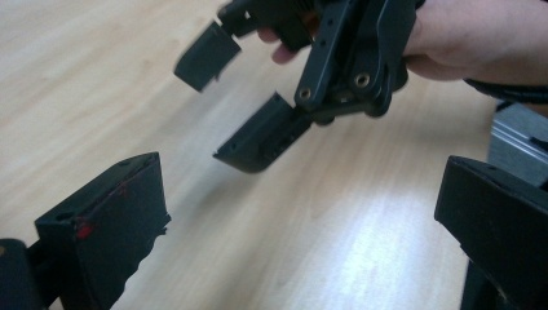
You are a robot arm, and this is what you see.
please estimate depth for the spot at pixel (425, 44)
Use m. 0.152 metres
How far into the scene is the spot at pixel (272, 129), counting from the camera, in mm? 119 millimetres
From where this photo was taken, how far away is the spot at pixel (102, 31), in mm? 306 millimetres
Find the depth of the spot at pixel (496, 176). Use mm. 72 millimetres
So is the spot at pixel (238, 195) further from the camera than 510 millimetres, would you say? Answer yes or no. No
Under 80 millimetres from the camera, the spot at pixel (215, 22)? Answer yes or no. No
